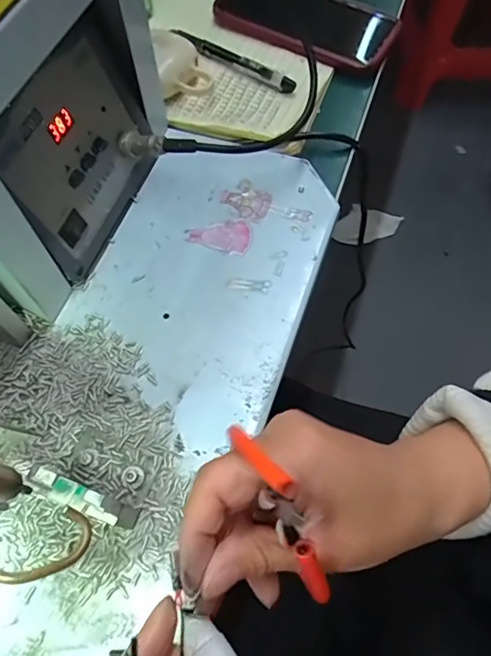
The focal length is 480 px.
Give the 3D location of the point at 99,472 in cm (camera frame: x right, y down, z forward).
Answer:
(-8.0, 7.9, 26.1)

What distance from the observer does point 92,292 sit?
1.046 feet

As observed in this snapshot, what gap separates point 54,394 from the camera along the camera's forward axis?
28.5 cm

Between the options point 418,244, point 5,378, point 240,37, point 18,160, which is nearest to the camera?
point 18,160

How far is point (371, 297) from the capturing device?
131.8 cm

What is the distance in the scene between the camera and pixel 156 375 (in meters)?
0.291

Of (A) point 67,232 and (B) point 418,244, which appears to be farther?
(B) point 418,244

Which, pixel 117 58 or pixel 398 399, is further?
pixel 398 399

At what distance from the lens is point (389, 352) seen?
4.367ft

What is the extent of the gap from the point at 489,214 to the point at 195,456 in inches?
48.14

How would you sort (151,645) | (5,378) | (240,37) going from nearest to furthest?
(151,645) < (5,378) < (240,37)

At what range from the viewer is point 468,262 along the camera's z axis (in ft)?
4.115

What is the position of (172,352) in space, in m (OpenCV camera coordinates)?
(-0.045, 0.015, 0.299)

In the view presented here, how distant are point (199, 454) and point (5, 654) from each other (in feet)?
0.425

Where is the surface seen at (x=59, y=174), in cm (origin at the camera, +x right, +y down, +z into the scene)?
(-11.2, -9.3, 28.9)

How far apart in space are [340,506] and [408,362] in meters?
1.212

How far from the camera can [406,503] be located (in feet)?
0.639

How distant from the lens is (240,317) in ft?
1.012

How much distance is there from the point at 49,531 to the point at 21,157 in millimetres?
201

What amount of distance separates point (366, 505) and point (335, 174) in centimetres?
30.4

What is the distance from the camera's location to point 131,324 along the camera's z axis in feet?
1.004

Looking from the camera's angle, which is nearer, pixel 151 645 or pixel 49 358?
pixel 151 645

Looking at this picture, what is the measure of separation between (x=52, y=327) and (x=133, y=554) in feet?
0.478
